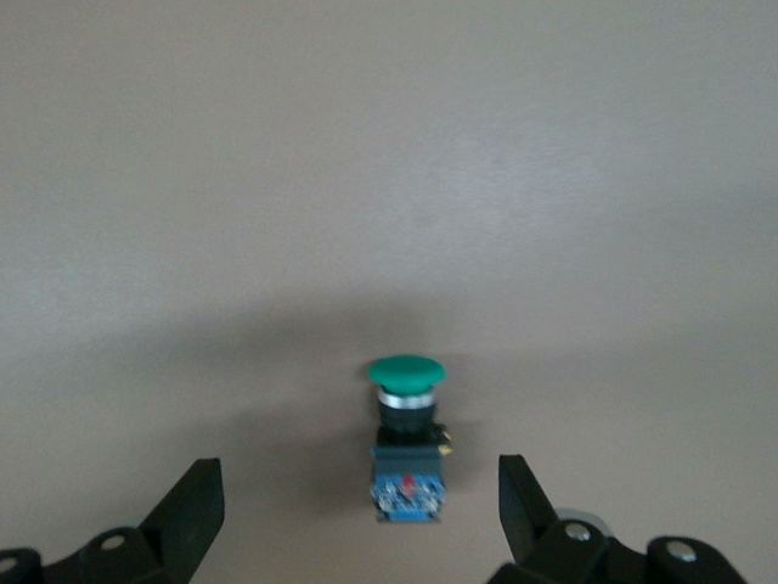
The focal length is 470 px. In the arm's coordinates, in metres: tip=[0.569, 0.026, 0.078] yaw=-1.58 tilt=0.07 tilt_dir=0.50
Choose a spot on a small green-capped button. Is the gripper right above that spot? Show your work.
Small green-capped button: at (407, 439)
Where the gripper would land: (375, 395)
Error right in the picture ≈ 0.016 m
Error up in the picture ≈ -0.017 m
Picture right, in the arm's axes = (cos(yaw), sin(yaw)) = (cos(-1.58), sin(-1.58)) = (-0.009, -1.000)
Picture up, in the arm's axes = (-sin(yaw), cos(yaw)) = (1.000, -0.009)
Move = error right * picture right + error up * picture up = 0.016 * (-0.009, -1.000) + (-0.017) * (1.000, -0.009) = (-0.017, -0.016) m
Target = tip + move = (0.569, 0.026) + (-0.017, -0.016) = (0.552, 0.010) m
Distance to move = sqrt((-0.017)^2 + (-0.016)^2) = 0.023 m
Lined up (within 0.02 m)? 0.023 >= 0.02, so no
